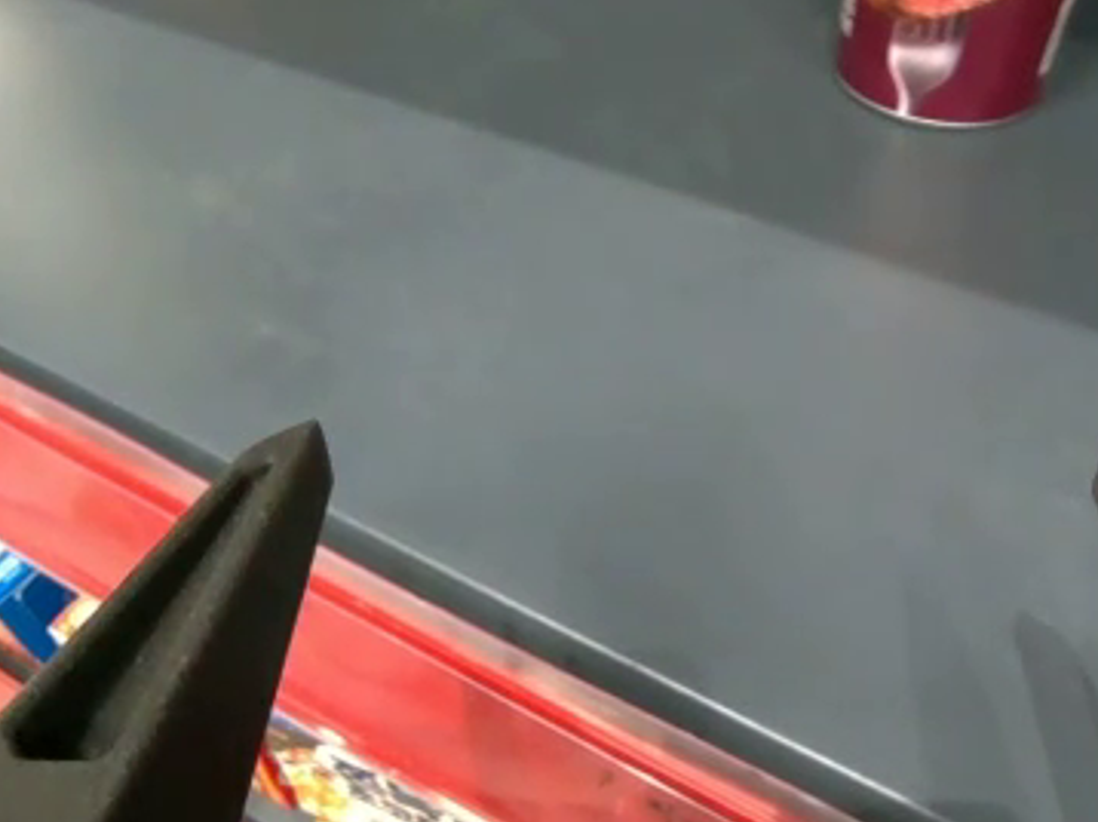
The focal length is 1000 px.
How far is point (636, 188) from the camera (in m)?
0.304
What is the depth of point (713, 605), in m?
0.212
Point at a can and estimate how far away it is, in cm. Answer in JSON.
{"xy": [955, 1], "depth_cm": 32.0}
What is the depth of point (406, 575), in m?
0.220
